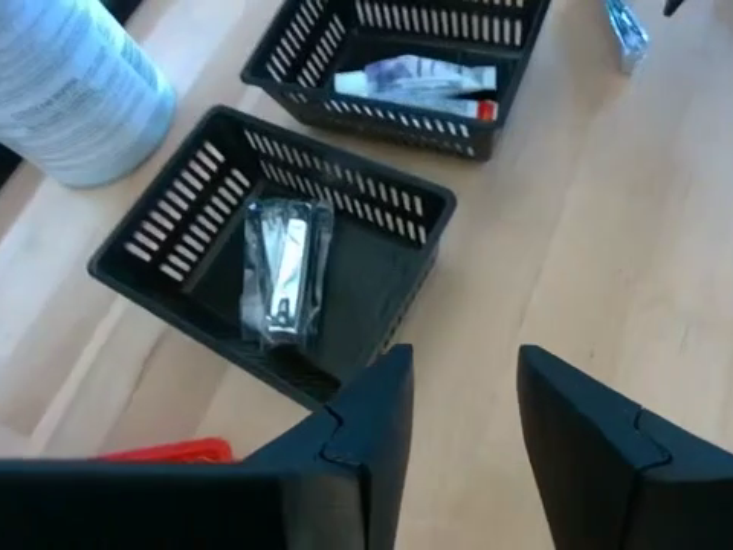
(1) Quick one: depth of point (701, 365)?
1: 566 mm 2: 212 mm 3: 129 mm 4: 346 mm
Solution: 2: 212 mm
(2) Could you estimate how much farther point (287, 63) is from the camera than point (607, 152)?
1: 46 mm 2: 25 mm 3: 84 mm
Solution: 1: 46 mm
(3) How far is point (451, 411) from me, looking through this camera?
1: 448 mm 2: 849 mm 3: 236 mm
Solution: 3: 236 mm
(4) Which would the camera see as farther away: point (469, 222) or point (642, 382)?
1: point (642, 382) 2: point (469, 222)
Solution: 2: point (469, 222)
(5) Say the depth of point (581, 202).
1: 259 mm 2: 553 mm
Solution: 1: 259 mm
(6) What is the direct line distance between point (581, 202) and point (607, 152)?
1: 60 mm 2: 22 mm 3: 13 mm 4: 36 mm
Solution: 4: 36 mm
